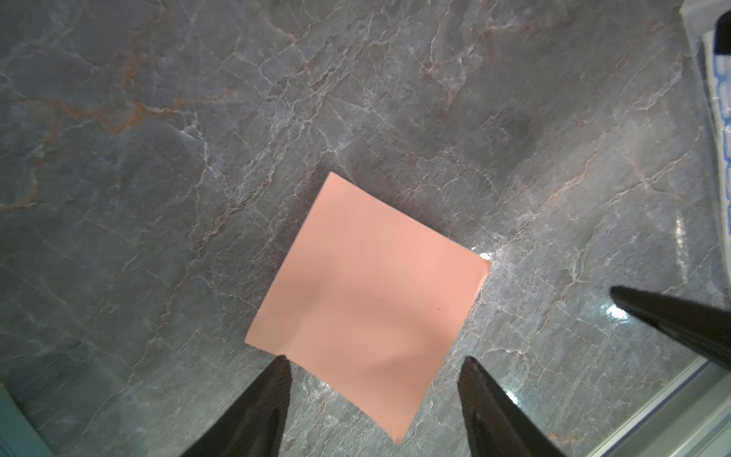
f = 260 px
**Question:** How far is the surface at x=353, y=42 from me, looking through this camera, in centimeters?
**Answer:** About 11.2 centimeters.

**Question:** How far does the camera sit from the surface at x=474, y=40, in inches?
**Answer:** I'd estimate 4.8 inches.

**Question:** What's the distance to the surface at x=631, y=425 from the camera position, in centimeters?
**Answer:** About 17.1 centimeters from the camera.

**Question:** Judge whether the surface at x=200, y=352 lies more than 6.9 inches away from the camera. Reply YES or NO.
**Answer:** NO

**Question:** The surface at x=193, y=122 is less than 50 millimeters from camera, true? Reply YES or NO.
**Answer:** NO

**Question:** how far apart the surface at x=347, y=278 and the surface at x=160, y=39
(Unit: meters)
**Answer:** Just about 0.115 meters.

